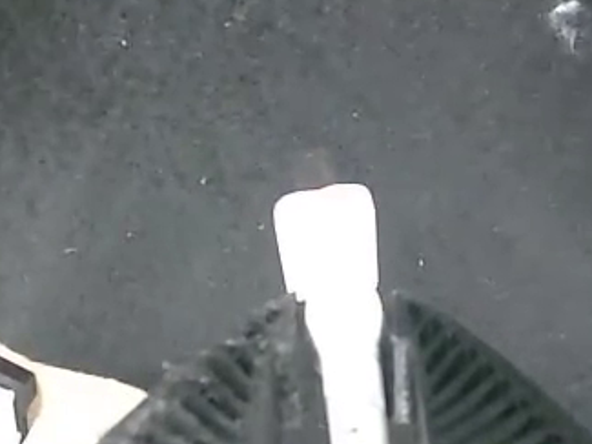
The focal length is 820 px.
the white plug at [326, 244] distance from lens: 13.4 cm
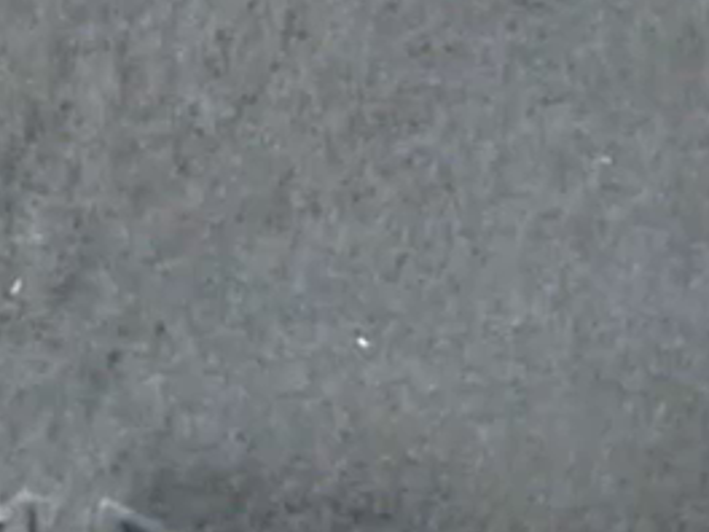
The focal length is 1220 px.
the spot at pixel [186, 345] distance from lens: 13.8 cm
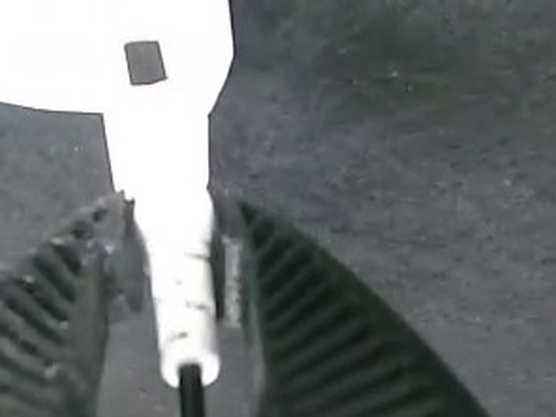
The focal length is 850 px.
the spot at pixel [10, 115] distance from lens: 18.4 cm
